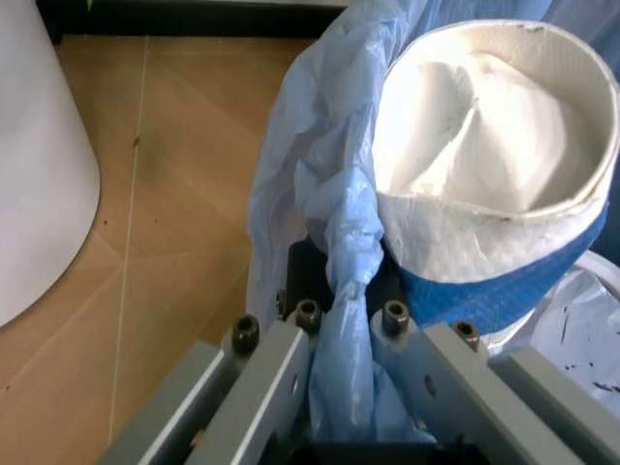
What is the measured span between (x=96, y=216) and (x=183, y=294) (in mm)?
179

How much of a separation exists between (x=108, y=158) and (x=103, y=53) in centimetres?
22.8

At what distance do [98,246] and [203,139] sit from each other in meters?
0.226

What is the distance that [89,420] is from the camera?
384 mm

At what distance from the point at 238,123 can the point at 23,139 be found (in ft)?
1.132

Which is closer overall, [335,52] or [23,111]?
[335,52]

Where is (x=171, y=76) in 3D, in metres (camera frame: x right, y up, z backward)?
(-0.284, 0.248, -0.656)

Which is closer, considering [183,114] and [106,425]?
[106,425]

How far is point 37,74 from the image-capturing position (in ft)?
1.162

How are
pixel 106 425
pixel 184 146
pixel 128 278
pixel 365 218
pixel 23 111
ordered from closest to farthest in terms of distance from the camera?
1. pixel 365 218
2. pixel 23 111
3. pixel 106 425
4. pixel 128 278
5. pixel 184 146

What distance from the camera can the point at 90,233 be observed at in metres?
0.484

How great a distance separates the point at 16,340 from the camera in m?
0.407

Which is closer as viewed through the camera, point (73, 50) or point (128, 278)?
point (128, 278)

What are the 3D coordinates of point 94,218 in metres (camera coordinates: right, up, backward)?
(-0.339, 0.018, -0.497)

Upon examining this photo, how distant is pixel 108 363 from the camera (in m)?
0.413

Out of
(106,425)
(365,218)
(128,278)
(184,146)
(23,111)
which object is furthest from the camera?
(184,146)

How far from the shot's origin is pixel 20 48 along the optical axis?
0.330 metres

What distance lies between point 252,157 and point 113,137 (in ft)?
0.825

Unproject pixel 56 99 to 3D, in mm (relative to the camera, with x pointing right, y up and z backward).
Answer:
(-314, 127, -391)

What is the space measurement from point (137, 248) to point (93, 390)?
0.526 ft

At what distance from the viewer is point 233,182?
56.5 centimetres

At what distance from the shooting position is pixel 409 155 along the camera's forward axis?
12.2 centimetres

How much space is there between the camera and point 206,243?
0.507 m
